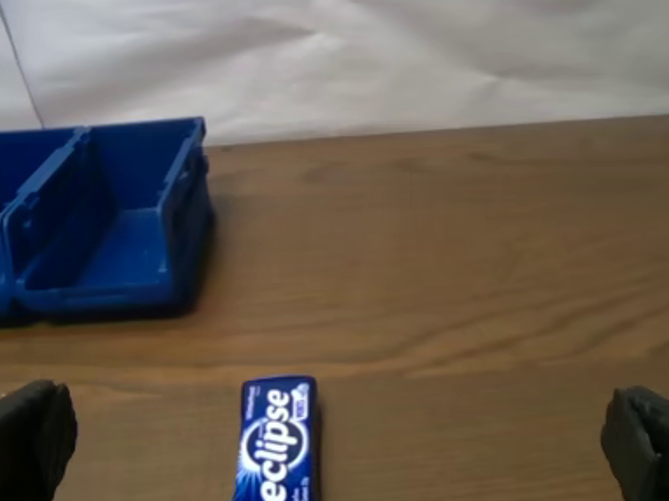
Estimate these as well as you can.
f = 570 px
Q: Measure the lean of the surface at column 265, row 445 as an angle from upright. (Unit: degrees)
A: 89
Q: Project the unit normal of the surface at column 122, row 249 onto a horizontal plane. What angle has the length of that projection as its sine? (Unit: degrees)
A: 1
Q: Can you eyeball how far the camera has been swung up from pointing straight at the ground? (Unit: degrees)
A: 56
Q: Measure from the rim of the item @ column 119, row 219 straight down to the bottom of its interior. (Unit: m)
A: 0.080
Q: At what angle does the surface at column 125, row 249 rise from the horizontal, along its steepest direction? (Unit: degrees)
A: 1
